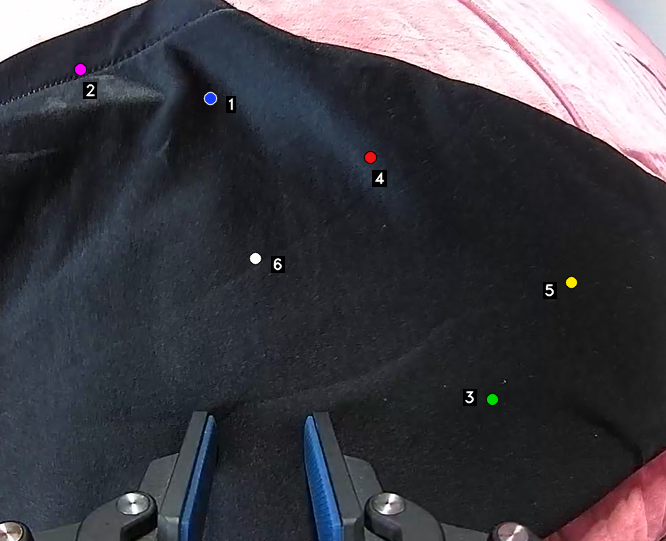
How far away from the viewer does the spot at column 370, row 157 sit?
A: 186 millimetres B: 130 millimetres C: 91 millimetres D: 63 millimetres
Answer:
A
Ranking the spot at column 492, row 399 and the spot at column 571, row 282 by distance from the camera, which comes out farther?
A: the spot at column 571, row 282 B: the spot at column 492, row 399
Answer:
A
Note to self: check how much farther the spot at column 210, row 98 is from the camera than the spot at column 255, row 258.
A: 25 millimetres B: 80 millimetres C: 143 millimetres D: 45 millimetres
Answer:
A
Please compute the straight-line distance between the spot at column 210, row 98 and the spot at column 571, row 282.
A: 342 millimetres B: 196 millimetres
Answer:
B
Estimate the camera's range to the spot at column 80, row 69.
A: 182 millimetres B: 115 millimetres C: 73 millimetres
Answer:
A
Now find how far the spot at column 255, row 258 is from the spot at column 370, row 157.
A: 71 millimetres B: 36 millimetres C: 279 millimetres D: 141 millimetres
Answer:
A
